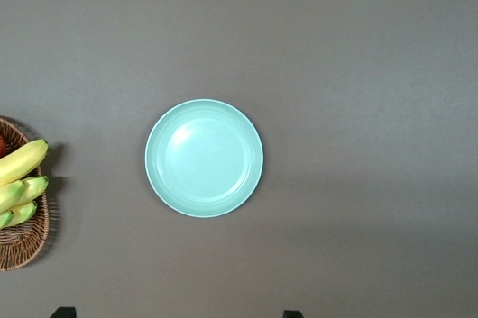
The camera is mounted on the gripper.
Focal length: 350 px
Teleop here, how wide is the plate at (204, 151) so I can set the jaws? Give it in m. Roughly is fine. My estimate is 0.20m.
